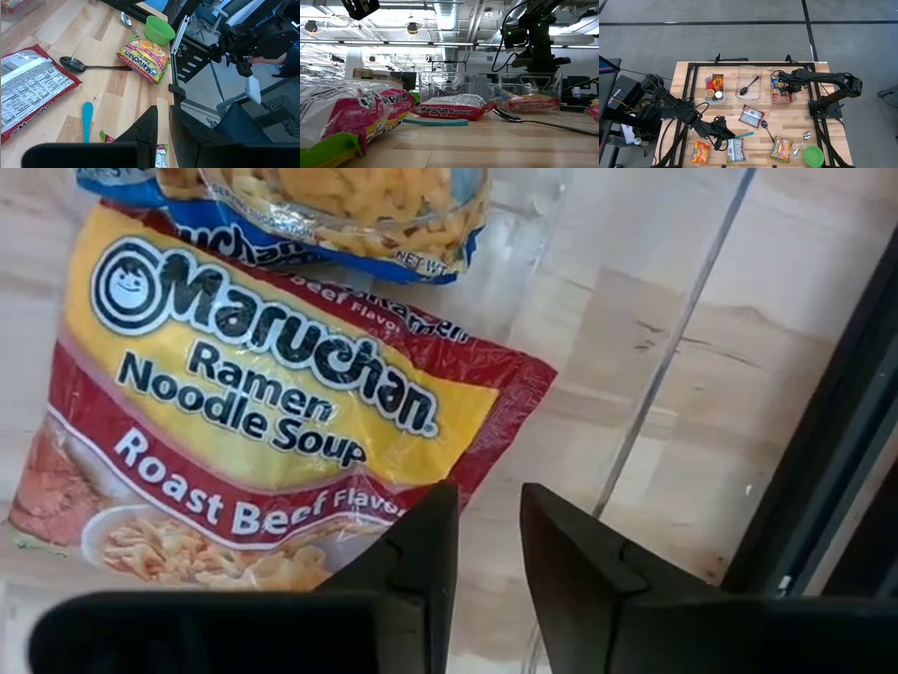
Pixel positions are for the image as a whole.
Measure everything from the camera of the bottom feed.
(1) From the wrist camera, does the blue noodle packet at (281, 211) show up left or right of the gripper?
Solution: Left
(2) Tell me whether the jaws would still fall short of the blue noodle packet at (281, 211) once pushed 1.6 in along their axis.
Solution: No
